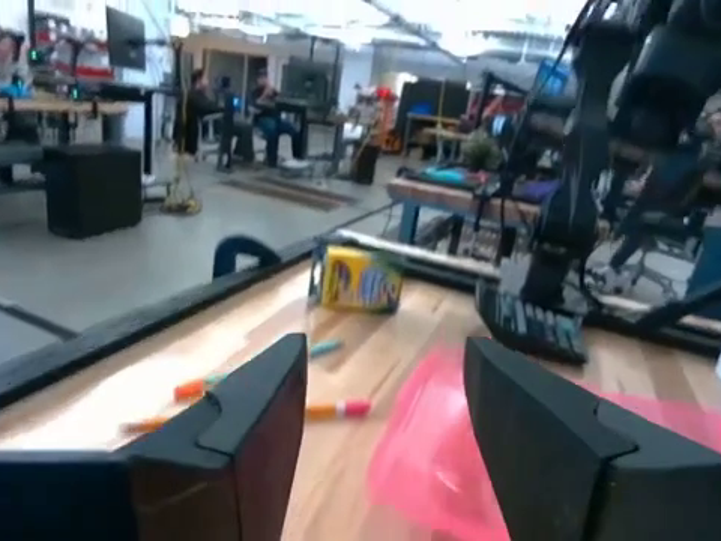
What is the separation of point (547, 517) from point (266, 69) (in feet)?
17.143

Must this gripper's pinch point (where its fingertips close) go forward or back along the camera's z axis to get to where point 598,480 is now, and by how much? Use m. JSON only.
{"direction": "back", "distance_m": 0.049}

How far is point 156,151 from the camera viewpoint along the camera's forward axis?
14.447 ft

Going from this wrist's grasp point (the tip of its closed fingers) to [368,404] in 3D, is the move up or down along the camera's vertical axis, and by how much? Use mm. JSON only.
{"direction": "down", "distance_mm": 95}

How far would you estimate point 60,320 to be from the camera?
2.147 meters

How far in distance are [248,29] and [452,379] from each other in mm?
5048

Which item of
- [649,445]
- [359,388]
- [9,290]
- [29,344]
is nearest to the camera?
[649,445]

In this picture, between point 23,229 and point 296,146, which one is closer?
point 23,229

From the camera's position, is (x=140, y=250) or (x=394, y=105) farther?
(x=394, y=105)

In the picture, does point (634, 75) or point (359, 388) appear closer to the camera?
point (634, 75)

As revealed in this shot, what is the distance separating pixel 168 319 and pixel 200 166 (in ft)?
16.429

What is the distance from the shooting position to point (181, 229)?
3.673 meters

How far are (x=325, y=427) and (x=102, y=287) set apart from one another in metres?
2.521

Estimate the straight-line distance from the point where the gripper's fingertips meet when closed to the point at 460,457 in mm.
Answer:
303

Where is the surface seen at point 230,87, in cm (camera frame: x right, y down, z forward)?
(-126.9, -178.0, 471.6)

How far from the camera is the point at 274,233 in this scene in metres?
3.854

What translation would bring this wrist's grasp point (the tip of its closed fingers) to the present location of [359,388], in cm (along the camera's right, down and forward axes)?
(-0.9, 8.9, 33.9)

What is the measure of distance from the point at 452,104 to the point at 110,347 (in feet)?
14.570

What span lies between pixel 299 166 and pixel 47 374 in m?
4.925

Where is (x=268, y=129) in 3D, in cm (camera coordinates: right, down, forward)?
(-95.6, -144.9, 500.7)

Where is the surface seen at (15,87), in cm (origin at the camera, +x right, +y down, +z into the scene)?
(-222.4, -117.8, 306.8)

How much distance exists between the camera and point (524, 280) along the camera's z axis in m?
0.723

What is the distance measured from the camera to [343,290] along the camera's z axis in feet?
1.998

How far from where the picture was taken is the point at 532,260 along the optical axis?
71.3 cm

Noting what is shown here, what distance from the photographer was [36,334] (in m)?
2.014

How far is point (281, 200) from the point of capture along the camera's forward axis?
4.870m

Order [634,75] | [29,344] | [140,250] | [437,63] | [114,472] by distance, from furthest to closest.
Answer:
[437,63], [140,250], [29,344], [634,75], [114,472]
